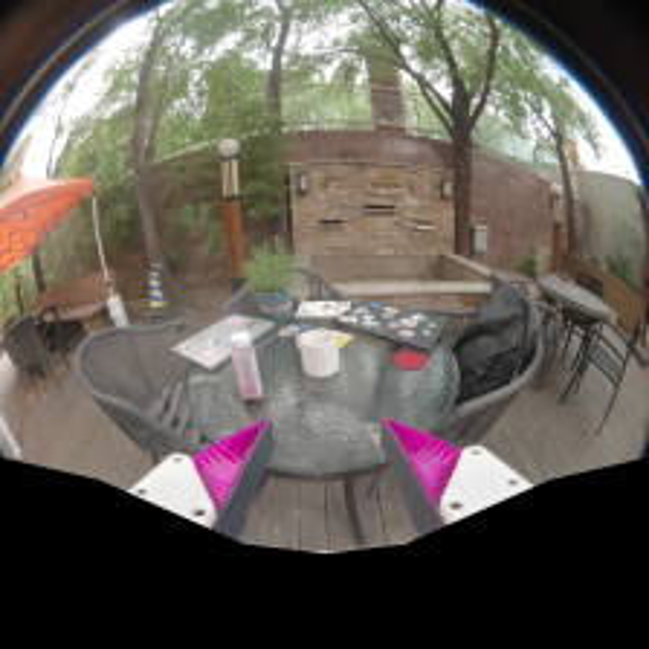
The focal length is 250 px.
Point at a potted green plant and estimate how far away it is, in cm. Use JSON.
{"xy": [268, 273], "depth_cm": 87.6}
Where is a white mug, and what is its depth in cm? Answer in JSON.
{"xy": [320, 354], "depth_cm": 58.6}
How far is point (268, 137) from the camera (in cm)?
256.3
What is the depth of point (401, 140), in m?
3.065
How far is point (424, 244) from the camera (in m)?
3.877
